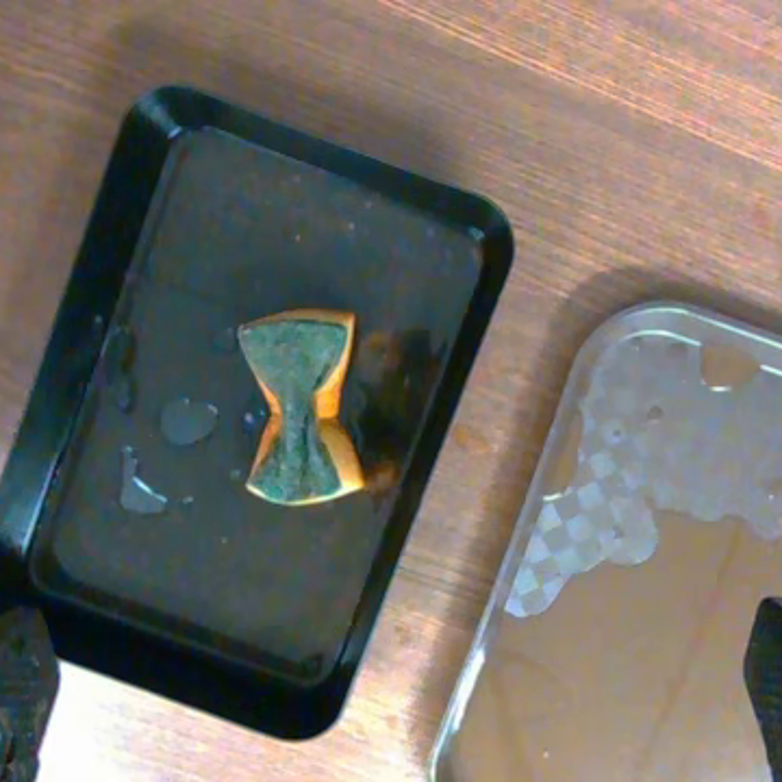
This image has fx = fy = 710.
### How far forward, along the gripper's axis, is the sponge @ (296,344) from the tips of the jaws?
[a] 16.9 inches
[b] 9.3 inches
b

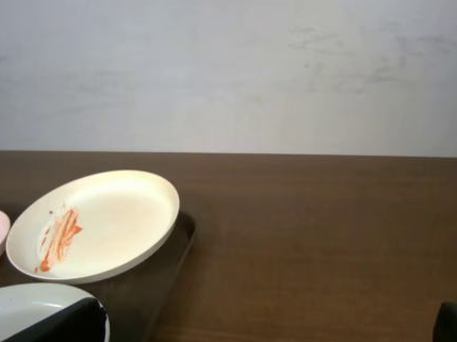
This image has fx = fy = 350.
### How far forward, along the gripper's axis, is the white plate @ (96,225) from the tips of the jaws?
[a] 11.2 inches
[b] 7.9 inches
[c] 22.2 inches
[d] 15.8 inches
a

